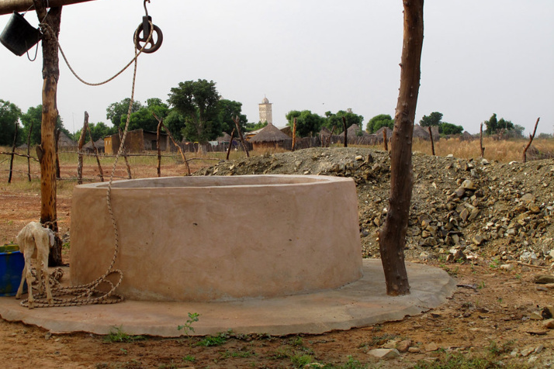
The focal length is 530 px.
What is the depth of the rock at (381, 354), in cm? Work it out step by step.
Edges: (367, 353), (399, 353)
Physical size ≈ 18.5 cm
Size in the image = 399 − 367 = 32 px
Depth = focal length × physical size / size in the image = 530 × 18.5 / 32 = 306.4 cm
